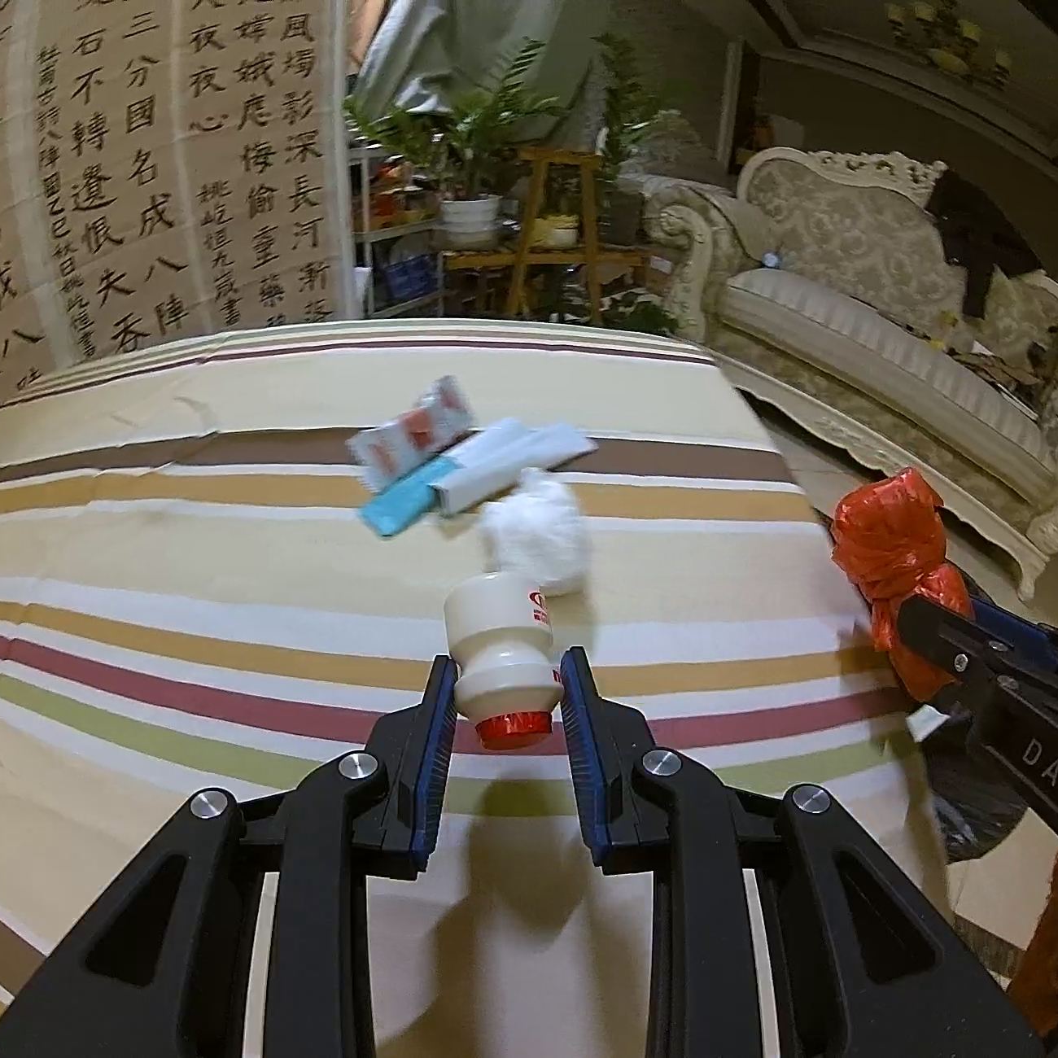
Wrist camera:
What's your best estimate of how long the small white bottle @ [499, 626] is?
(A) 21 millimeters
(B) 41 millimeters
(C) 5 millimeters
(D) 11 millimeters
-> B
open gripper how much for the small white bottle @ [499, 626]?
(A) 101 millimeters
(B) 21 millimeters
(C) 46 millimeters
(D) 10 millimeters
-> B
Tell which is farther away: the cloth @ [142, 596] or the small white bottle @ [499, 626].
(A) the cloth
(B) the small white bottle
-> A
